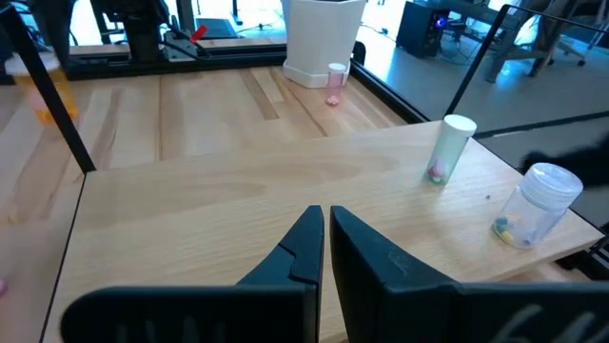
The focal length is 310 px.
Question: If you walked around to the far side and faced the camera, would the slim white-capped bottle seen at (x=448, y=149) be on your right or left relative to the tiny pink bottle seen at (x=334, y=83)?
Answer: Left

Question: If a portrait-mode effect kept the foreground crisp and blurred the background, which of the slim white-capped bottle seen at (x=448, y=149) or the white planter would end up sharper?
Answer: The slim white-capped bottle

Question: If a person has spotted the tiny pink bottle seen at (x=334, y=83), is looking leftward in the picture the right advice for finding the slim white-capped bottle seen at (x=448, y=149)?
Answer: No

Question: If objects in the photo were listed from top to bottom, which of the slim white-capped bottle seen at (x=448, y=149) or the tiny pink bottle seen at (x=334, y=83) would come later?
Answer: The slim white-capped bottle

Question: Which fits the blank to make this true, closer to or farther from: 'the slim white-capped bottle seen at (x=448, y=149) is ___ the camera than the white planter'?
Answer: Closer to

